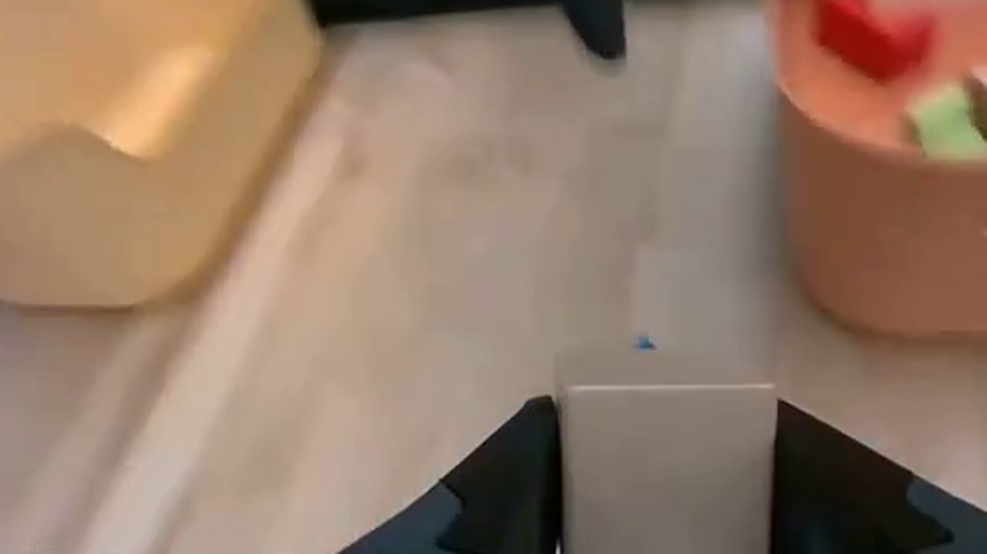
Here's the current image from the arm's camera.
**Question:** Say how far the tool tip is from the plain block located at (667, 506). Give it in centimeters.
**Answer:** 2.2 centimeters

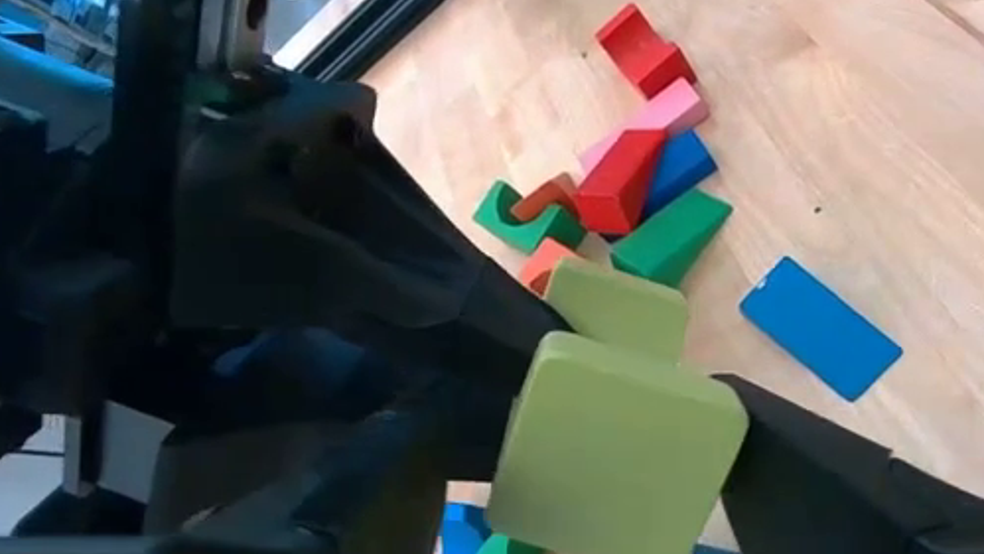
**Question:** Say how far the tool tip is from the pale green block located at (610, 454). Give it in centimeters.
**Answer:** 2.3 centimeters

